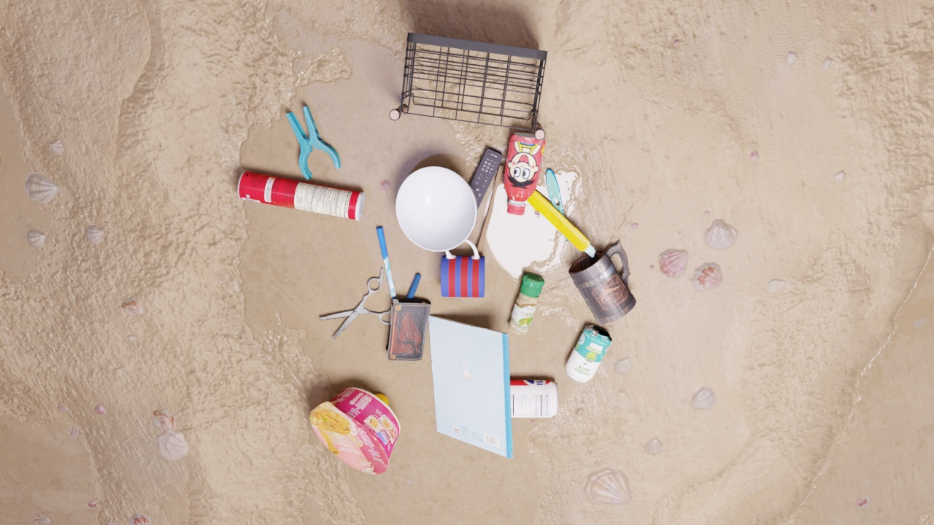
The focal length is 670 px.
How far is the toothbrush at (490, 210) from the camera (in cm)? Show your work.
Opposite edges: (500, 167), (479, 250)
True span across the line of sight ≈ 15.4 cm
Span in the image = sqrt((500 - 479)^2 + (250 - 167)^2) = 86 px
Depth = focal length * true span / span in the image = 670 * 15.4 / 86 = 120.0 cm
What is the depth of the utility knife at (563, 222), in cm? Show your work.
Opposite edges: (531, 194), (595, 254)
True span across the line of sight ≈ 15.4 cm
Span in the image = sqrt((595 - 531)^2 + (254 - 194)^2) = 88 px
Depth = focal length * true span / span in the image = 670 * 15.4 / 88 = 117.2 cm
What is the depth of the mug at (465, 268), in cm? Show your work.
Opposite edges: (465, 240), (464, 297)
True span across the line of sight ≈ 10.2 cm
Span in the image = sqrt((465 - 464)^2 + (297 - 240)^2) = 57 px
Depth = focal length * true span / span in the image = 670 * 10.2 / 57 = 119.9 cm
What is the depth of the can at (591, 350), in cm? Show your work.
Opposite edges: (601, 326), (574, 380)
True span across the line of sight ≈ 11.2 cm
Span in the image = sqrt((601 - 574)^2 + (380 - 326)^2) = 60 px
Depth = focal length * true span / span in the image = 670 * 11.2 / 60 = 125.1 cm
